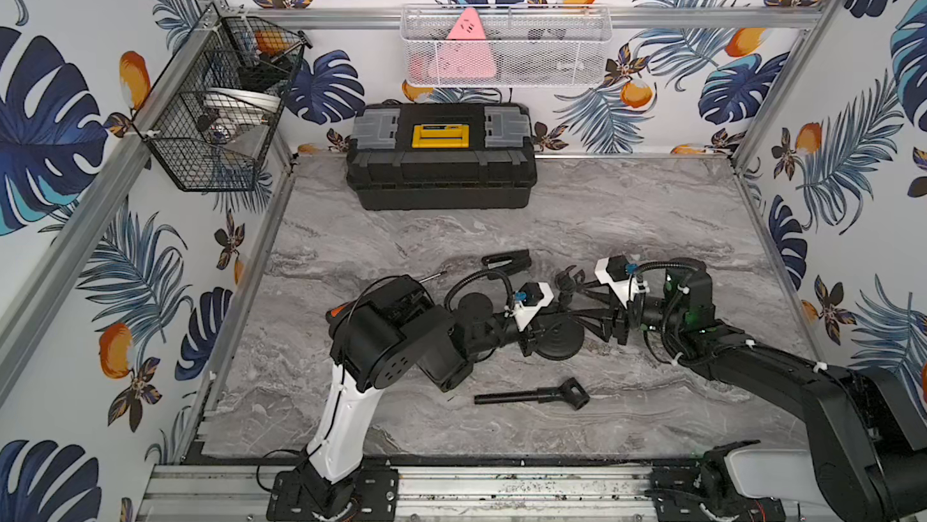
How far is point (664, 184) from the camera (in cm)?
118.3
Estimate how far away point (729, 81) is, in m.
1.095
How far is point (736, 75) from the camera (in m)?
1.083
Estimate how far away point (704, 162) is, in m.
1.231
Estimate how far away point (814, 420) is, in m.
0.460
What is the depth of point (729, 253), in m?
1.058
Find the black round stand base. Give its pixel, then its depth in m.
(557, 338), 0.918 m
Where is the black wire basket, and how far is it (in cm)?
(209, 124), 85.3 cm
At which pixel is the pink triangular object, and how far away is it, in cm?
(465, 50), 93.8 cm
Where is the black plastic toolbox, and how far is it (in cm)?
(402, 156), 99.3 cm
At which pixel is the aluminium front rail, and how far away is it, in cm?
(170, 497), 77.3 cm
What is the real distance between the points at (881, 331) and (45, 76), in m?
1.291
